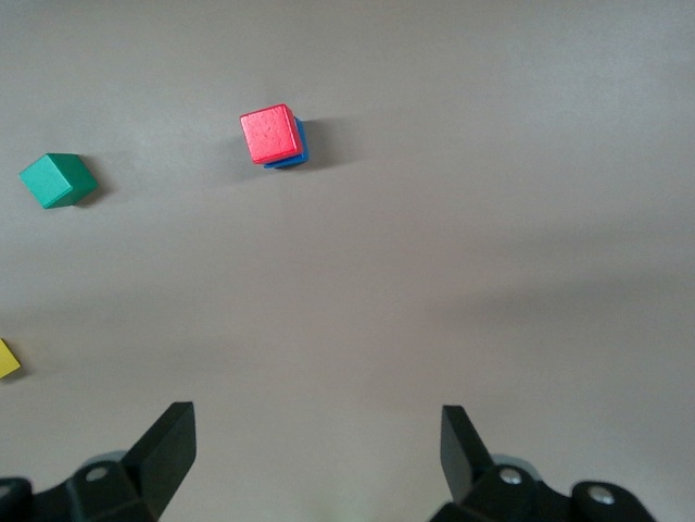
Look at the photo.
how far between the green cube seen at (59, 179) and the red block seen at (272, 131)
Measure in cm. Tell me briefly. Somewhere around 27.6 cm.
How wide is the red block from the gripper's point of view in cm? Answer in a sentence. My estimate is 5.5 cm.
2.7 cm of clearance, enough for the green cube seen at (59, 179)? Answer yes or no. No.
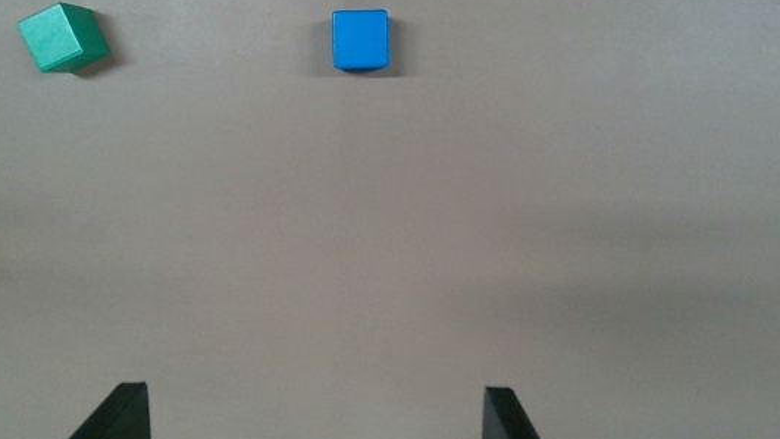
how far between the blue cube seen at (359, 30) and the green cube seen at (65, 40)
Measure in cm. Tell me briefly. Somewhere around 27.2 cm.
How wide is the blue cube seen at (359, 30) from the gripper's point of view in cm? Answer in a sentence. My estimate is 4.9 cm.
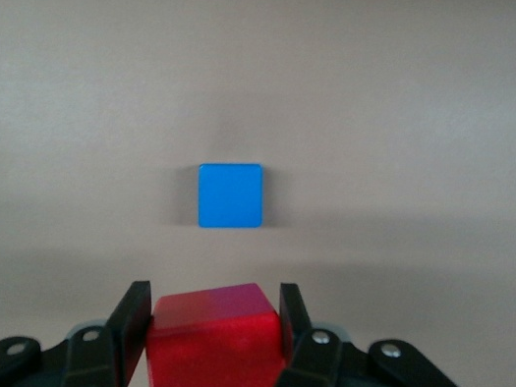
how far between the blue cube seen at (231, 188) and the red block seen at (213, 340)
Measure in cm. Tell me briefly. Somewhere around 15.5 cm.
